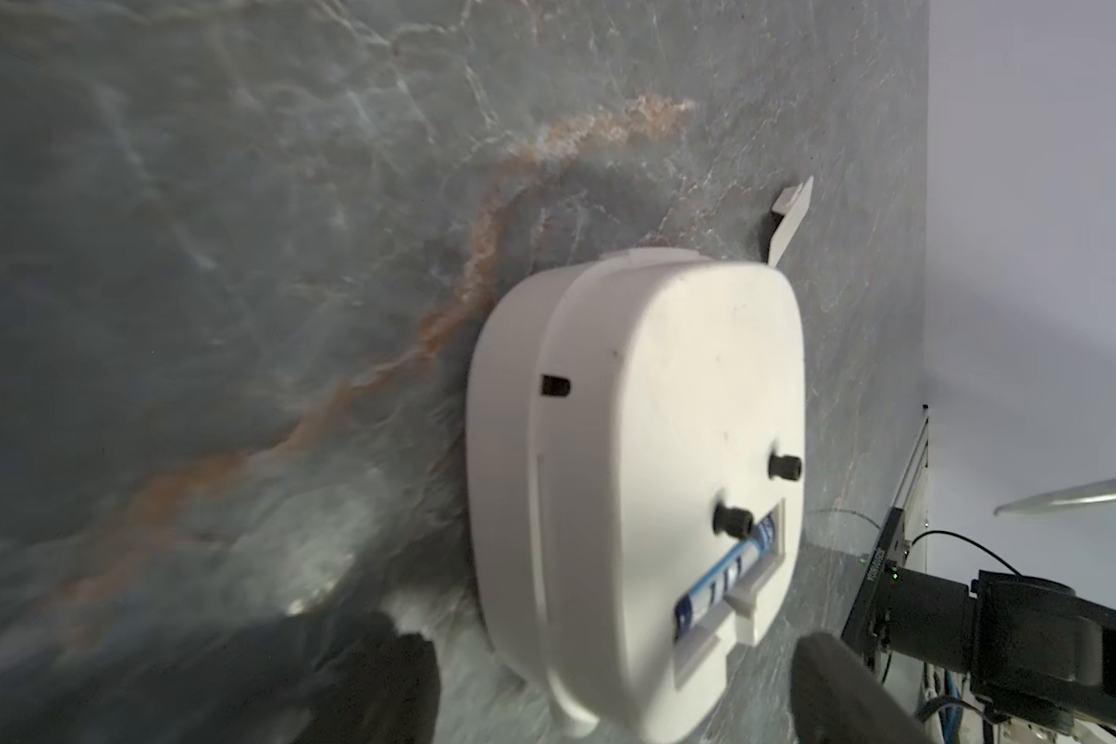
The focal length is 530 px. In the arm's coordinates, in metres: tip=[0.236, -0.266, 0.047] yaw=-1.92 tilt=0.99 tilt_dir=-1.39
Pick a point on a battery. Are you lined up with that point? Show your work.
Battery: at (711, 595)
Where the gripper would land if lowered vertically: (607, 661)
Offset right in the image ≈ 0.026 m
Offset up in the image ≈ 0.003 m
Image right, in the arm's axes = (cos(yaw), sin(yaw)) = (cos(-1.92), sin(-1.92)) = (-0.342, -0.940)
Image up, in the arm's axes = (-sin(yaw), cos(yaw)) = (0.940, -0.342)
Move = offset right × image right + offset up × image up = 0.026 × (-0.342, -0.940) + 0.003 × (0.940, -0.342) = (-0.006, -0.025) m
Goal = tip + move = (0.236, -0.266) + (-0.006, -0.025) = (0.230, -0.291) m
Distance to move = √((-0.006)² + (-0.025)²) = 0.026 m
Lined up (within 0.02 m)? 0.026 ≥ 0.02, so no
